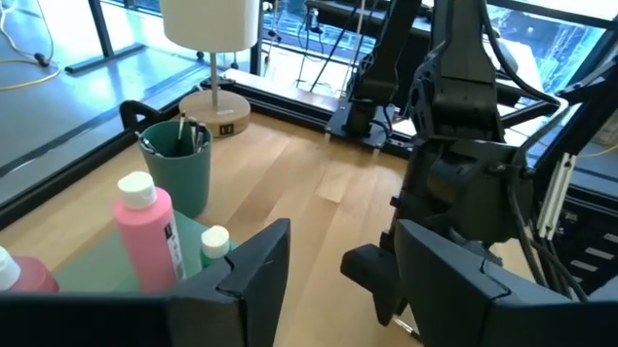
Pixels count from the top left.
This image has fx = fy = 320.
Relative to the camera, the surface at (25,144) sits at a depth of 1.76 meters.
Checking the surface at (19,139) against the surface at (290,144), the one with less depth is the surface at (290,144).
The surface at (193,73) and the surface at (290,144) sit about 2.46 meters from each other.
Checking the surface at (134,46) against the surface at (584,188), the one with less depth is the surface at (584,188).
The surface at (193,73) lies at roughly 2.75 meters from the camera.
